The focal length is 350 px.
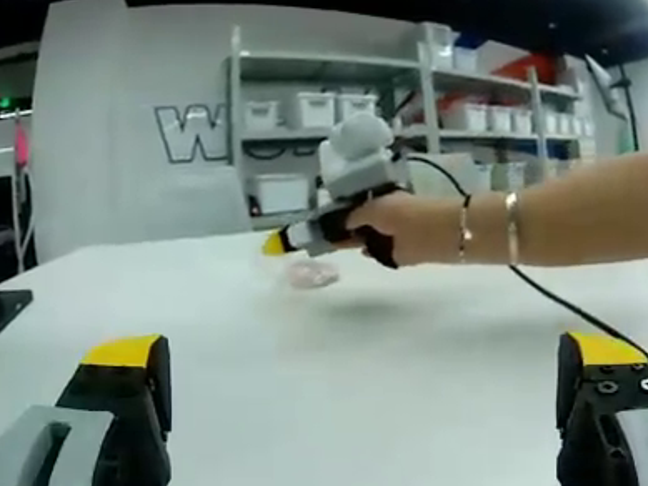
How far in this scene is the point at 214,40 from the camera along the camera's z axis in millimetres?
2510

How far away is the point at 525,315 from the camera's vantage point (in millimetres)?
274

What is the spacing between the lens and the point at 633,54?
3.285 metres

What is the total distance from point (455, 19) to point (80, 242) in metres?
4.135

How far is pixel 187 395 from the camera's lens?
213 millimetres

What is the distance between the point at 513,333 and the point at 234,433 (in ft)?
0.704

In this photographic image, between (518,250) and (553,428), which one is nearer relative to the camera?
(553,428)

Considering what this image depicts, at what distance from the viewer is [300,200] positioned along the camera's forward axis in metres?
2.590

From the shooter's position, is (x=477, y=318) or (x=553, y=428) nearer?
(x=553, y=428)

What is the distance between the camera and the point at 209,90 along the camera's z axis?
2.569 meters

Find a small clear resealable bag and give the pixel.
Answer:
(309, 273)

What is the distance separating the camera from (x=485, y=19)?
9.862ft

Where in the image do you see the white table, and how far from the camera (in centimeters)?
[370, 453], 15.1 centimeters

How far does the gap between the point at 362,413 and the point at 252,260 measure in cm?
54.2

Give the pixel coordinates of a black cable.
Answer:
(607, 328)

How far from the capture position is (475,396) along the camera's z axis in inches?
7.11

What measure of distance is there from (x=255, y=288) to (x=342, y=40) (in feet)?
10.222

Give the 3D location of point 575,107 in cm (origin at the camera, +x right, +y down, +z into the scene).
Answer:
(344.3, -174.5, 368.5)

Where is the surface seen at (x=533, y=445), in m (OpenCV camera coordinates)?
(0.093, 0.102, 0.126)

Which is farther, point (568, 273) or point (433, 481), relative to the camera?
point (568, 273)
